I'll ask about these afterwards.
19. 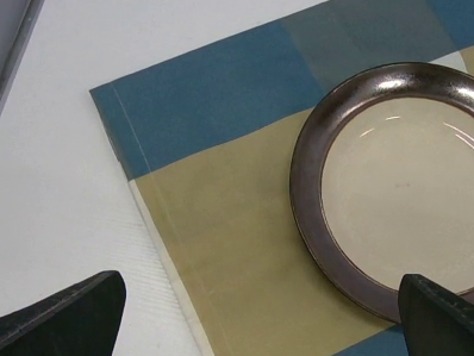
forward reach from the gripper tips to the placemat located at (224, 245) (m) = 0.144
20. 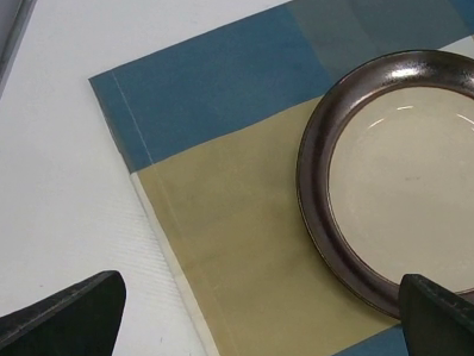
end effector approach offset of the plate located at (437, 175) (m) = 0.192
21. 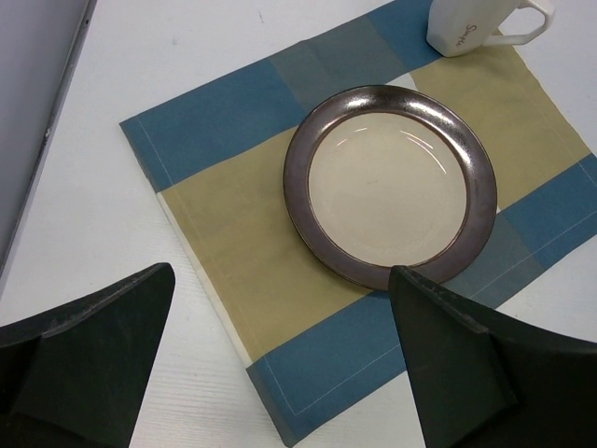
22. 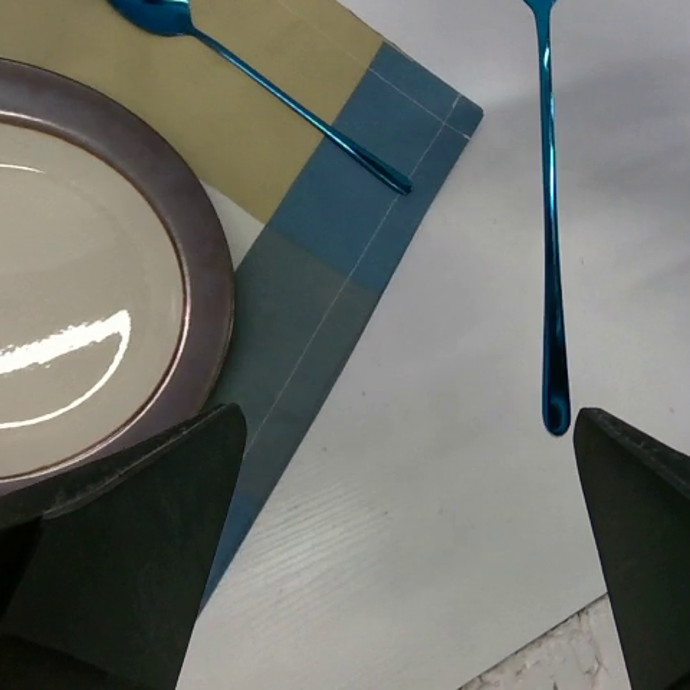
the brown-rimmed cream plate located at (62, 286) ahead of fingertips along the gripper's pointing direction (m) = 0.123
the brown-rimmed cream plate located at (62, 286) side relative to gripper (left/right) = left
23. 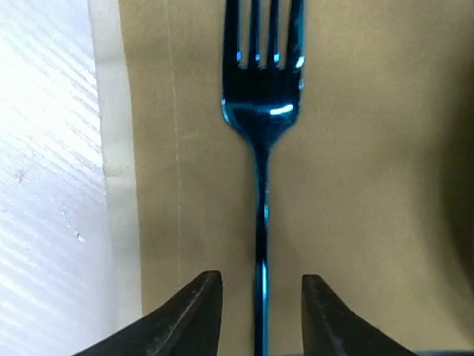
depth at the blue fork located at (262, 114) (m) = 0.141
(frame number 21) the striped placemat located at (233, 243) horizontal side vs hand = left
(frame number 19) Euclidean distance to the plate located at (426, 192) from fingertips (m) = 0.275
